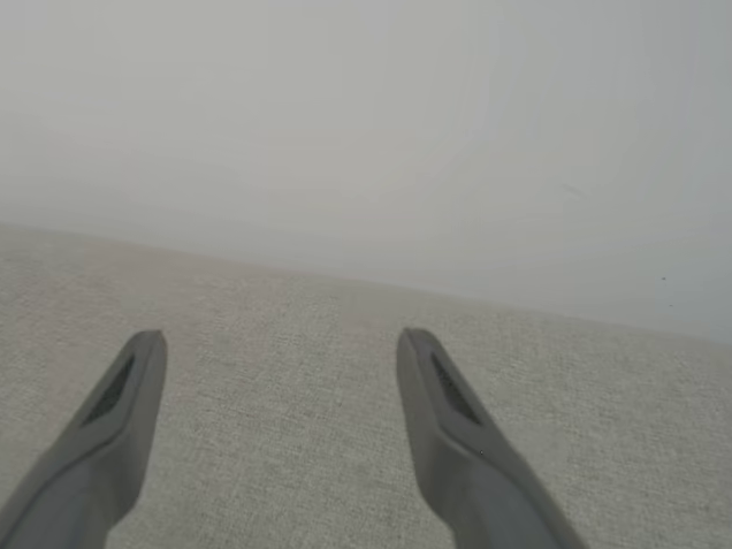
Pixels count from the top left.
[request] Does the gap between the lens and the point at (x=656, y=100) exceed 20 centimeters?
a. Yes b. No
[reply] a.
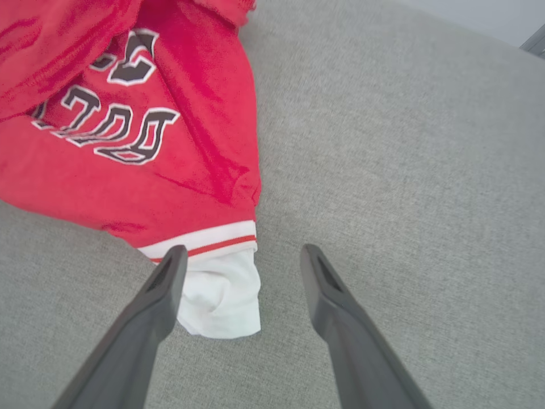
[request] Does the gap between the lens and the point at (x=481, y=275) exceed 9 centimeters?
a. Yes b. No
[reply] a.
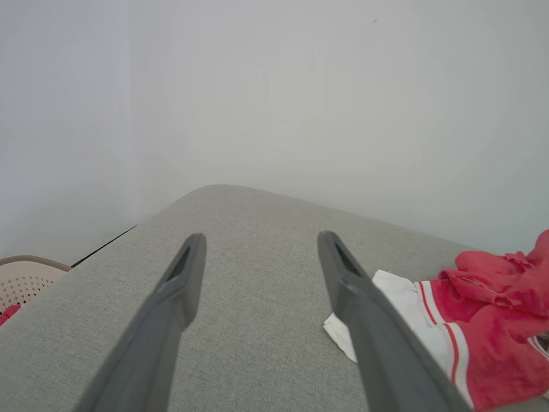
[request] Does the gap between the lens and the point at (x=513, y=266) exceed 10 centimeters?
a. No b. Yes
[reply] b.
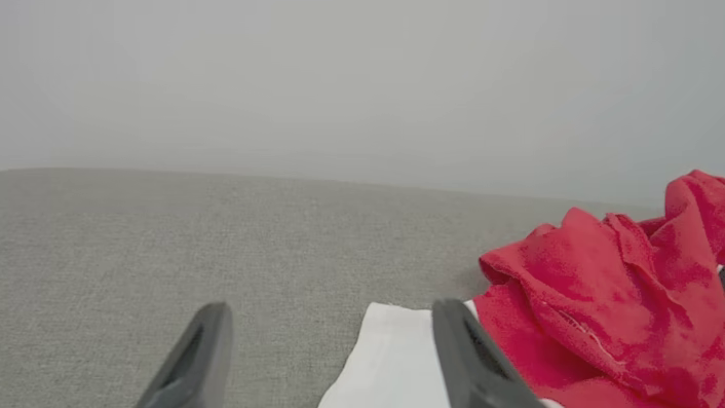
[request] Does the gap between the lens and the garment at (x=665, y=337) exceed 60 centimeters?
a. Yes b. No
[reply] b.
